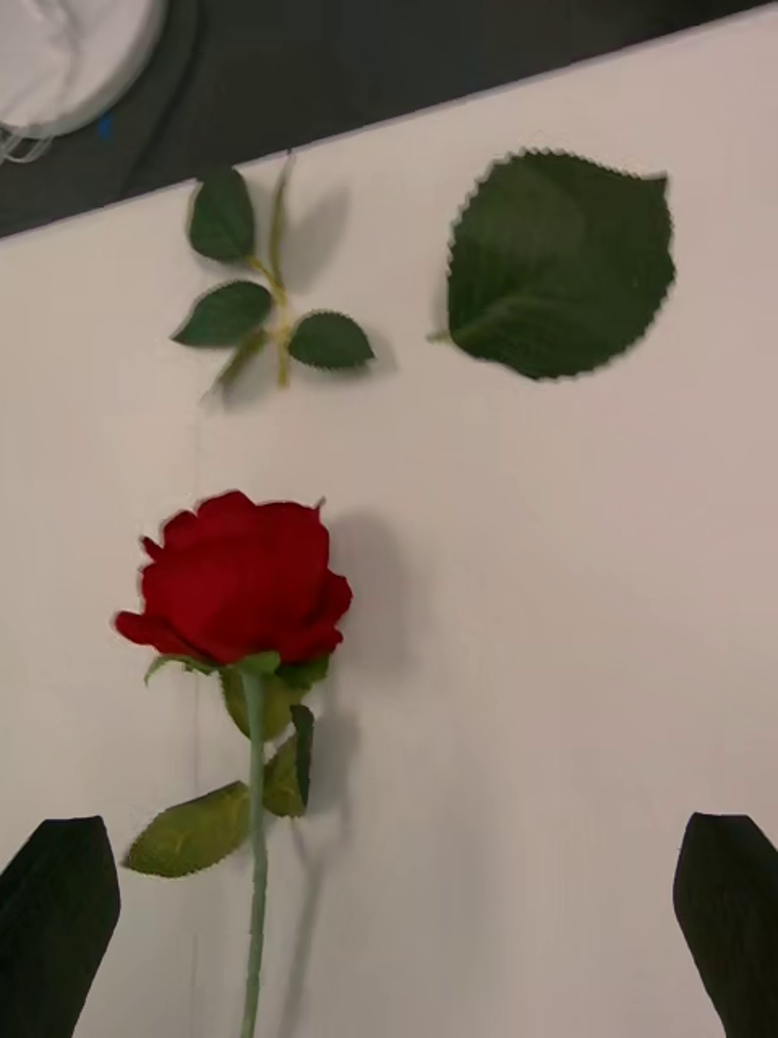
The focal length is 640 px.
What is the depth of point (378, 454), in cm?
28.5
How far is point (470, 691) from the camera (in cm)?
25.6
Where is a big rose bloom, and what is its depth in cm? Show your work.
Pixel: (227, 578)
Opposite edges: (152, 562), (349, 603)
Apparent size = sqrt((349 - 152)^2 + (603 - 562)^2) = 201 px
True size ≈ 7.4 cm
Depth = focal length * true size / apparent size = 640 * 7.4 / 201 = 23.6 cm
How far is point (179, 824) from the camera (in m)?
0.26
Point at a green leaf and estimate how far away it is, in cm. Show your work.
Pixel: (538, 265)
Opposite edges: (550, 377), (573, 156)
Apparent size = sqrt((573 - 550)^2 + (377 - 156)^2) = 222 px
True size ≈ 8.6 cm
Depth = focal length * true size / apparent size = 640 * 8.6 / 222 = 24.8 cm
